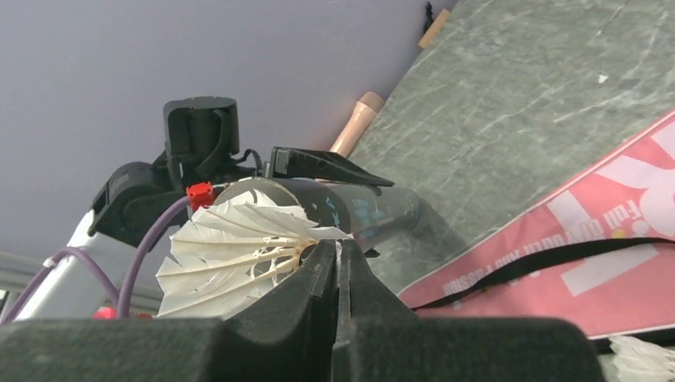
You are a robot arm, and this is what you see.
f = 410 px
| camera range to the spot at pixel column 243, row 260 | 7.9 in. |
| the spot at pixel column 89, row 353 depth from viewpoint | 1.3 in. |
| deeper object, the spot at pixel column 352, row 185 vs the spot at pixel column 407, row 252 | The spot at pixel column 407, row 252. |
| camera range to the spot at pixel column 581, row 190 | 16.4 in. |
